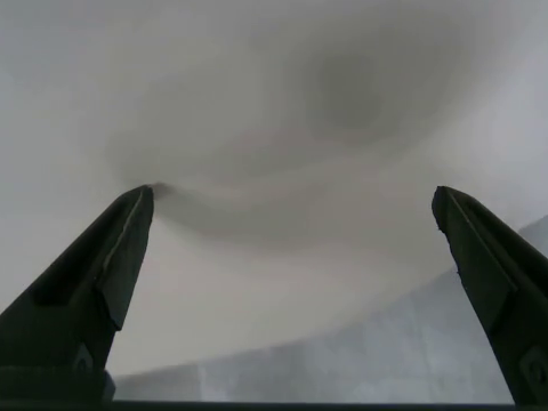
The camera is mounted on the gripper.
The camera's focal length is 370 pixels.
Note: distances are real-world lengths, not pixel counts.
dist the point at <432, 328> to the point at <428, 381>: 8.1 centimeters
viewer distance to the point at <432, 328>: 58.9 centimeters
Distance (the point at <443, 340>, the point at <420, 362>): 5.2 centimeters
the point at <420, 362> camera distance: 59.3 centimeters
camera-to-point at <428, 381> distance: 58.0 centimeters
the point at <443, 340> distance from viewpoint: 57.5 centimeters
